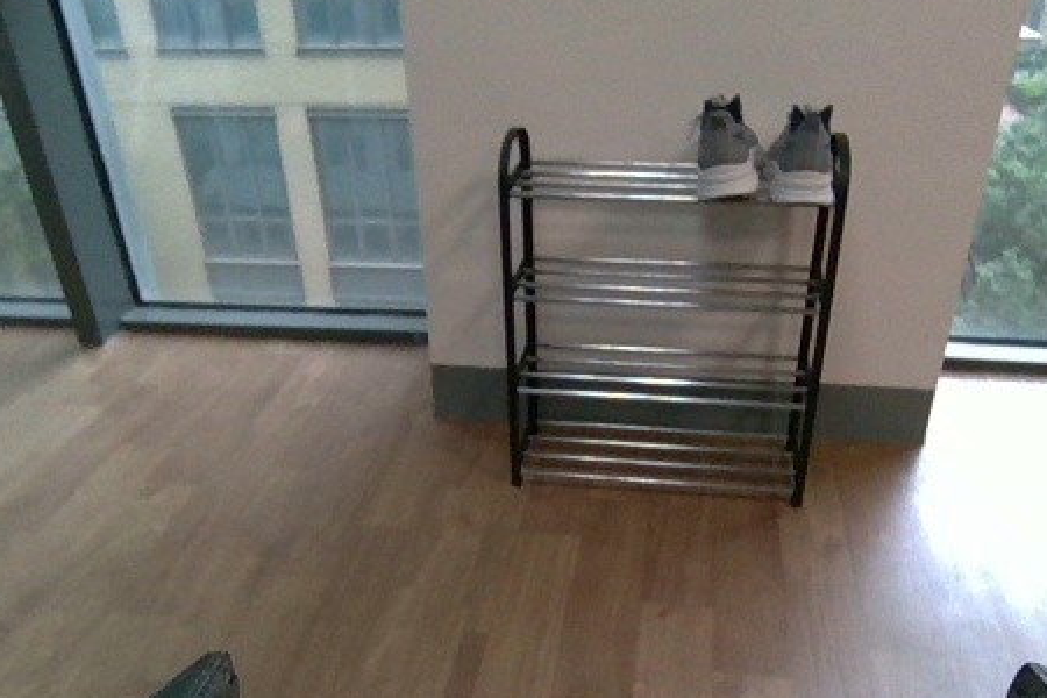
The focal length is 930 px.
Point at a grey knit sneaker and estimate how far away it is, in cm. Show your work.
Location: (724, 143)
Opposite edges: (729, 101), (729, 196)
Apparent size = 196 − 101 = 95 px
Real size ≈ 13.2 cm
Depth = focal length × real size ÷ apparent size = 930 × 13.2 ÷ 95 = 129.2 cm
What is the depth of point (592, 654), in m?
1.20
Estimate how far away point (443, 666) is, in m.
1.18
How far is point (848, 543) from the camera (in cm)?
140.0
